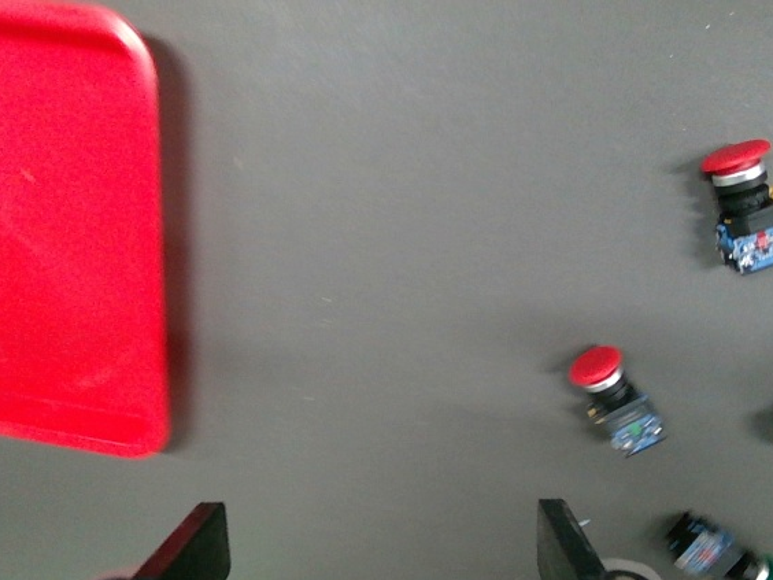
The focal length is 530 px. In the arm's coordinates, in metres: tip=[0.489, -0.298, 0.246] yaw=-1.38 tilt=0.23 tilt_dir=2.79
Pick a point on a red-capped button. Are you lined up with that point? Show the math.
Red-capped button: pixel (740, 156)
Spot straight below the gripper: (443, 324)
Gap right in the image ≈ 0.183 m
Gap up in the image ≈ 0.115 m
Image right, in the arm's axes = (cos(yaw), sin(yaw)) = (cos(-1.38), sin(-1.38)) = (0.190, -0.982)
Image up, in the arm's axes = (-sin(yaw), cos(yaw)) = (0.982, 0.190)
Move = gap right · image right + gap up · image up = 0.183 · (0.190, -0.982) + 0.115 · (0.982, 0.190) = (0.148, -0.158) m
Goal = tip + move = (0.489, -0.298) + (0.148, -0.158) = (0.637, -0.456) m
Length of the move = √(0.148² + (-0.158)²) = 0.216 m
Lined up (within 0.02 m)? 0.216 ≥ 0.02, so no
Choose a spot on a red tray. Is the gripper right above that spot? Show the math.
Red tray: pixel (71, 362)
Spot straight below the gripper: (443, 324)
Gap right in the image ≈ -0.318 m
Gap up in the image ≈ -0.036 m
Image right, in the arm's axes = (cos(yaw), sin(yaw)) = (cos(-1.38), sin(-1.38)) = (0.190, -0.982)
Image up, in the arm's axes = (-sin(yaw), cos(yaw)) = (0.982, 0.190)
Move = gap right · image right + gap up · image up = -0.318 · (0.190, -0.982) + (-0.036) · (0.982, 0.190) = (-0.096, 0.305) m
Goal = tip + move = (0.489, -0.298) + (-0.096, 0.305) = (0.393, 0.007) m
Length of the move = √((-0.096)² + 0.305²) = 0.320 m
Lined up (within 0.02 m)? 0.320 ≥ 0.02, so no
